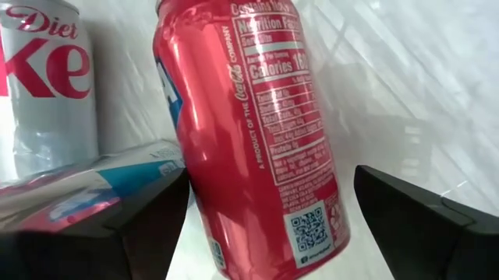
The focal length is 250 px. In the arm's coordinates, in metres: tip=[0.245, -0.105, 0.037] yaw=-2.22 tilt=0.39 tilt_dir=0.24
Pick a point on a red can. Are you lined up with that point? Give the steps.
Red can: pixel (250, 133)
Where the gripper would land: (272, 182)
Offset right in the image ≈ -0.004 m
Offset up in the image ≈ 0.023 m
Image right, in the arm's axes = (cos(yaw), sin(yaw)) = (cos(-2.22), sin(-2.22)) = (-0.605, -0.797)
Image up, in the arm's axes = (-sin(yaw), cos(yaw)) = (0.797, -0.605)
Move = offset right · image right + offset up · image up = -0.004 · (-0.605, -0.797) + 0.023 · (0.797, -0.605) = (0.021, -0.011) m
New position = tip + move = (0.245, -0.105) + (0.021, -0.011) = (0.266, -0.116) m
Length of the move = √(0.021² + (-0.011)²) = 0.024 m
Lined up (within 0.02 m)? 0.024 ≥ 0.02, so no
